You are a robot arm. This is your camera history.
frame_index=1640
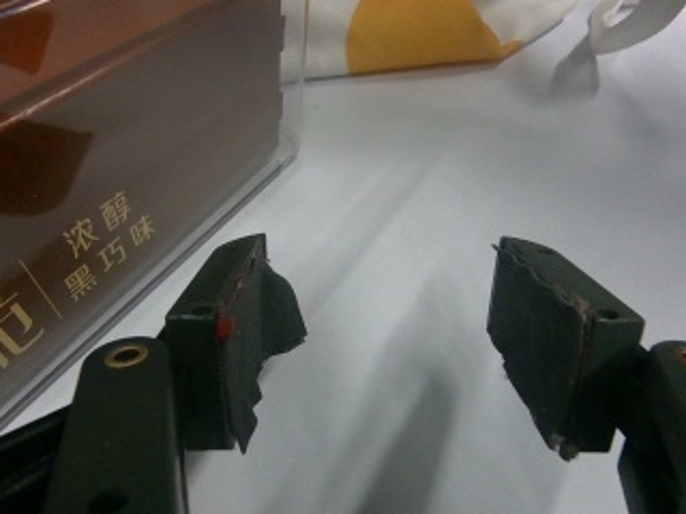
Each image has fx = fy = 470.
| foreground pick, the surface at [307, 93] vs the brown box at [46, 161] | The brown box at [46, 161] |
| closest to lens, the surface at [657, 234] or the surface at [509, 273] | The surface at [509, 273] |
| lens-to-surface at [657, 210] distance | 176 millimeters |
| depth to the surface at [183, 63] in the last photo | 100 millimeters |
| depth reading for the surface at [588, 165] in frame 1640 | 186 millimeters |
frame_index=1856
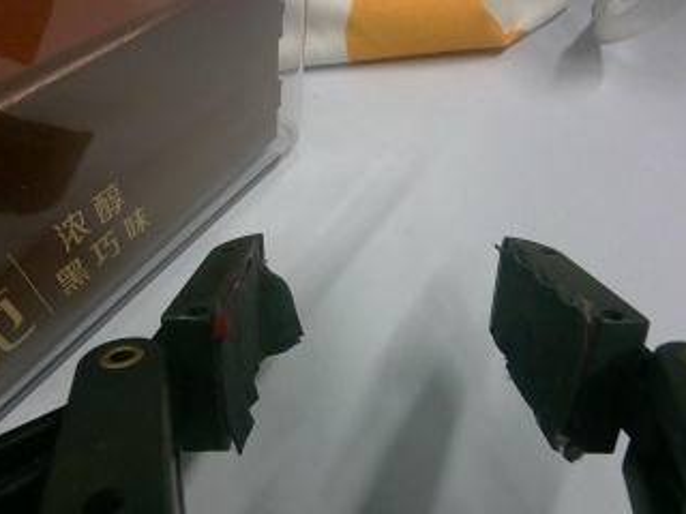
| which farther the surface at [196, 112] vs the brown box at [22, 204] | The surface at [196, 112] |
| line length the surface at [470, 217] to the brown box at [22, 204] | 125 millimeters |
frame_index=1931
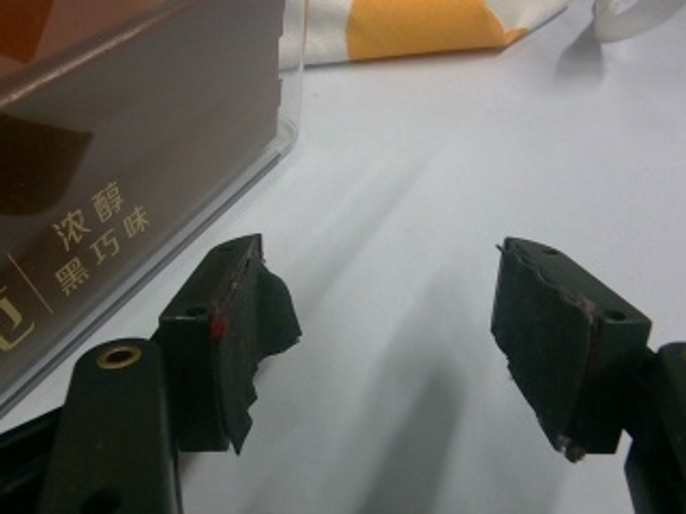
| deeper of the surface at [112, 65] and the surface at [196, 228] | The surface at [196, 228] |
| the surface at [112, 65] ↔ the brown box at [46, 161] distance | 21 millimeters |
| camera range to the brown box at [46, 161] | 80 millimeters |
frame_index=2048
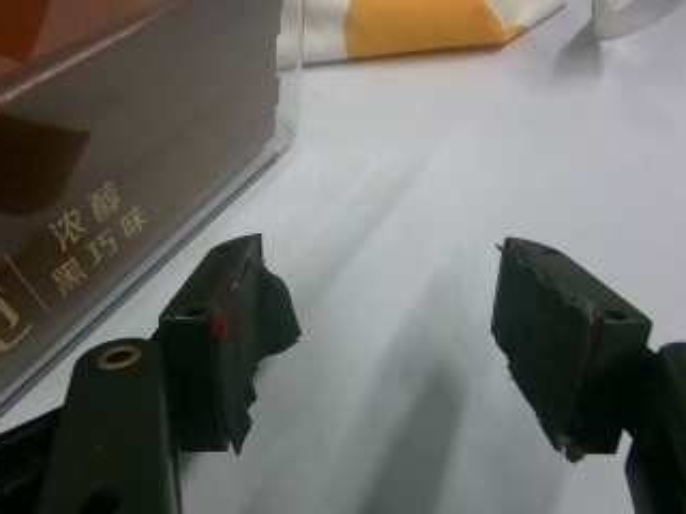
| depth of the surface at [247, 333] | 84 millimeters |
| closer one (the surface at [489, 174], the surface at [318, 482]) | The surface at [318, 482] |
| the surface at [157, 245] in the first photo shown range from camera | 122 millimeters |
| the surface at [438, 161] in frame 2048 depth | 168 millimeters |
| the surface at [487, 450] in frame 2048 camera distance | 112 millimeters |
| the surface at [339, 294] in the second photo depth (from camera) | 132 millimeters |
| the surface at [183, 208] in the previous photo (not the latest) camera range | 125 millimeters |
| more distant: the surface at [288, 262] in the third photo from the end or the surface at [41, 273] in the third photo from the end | The surface at [288, 262] in the third photo from the end |
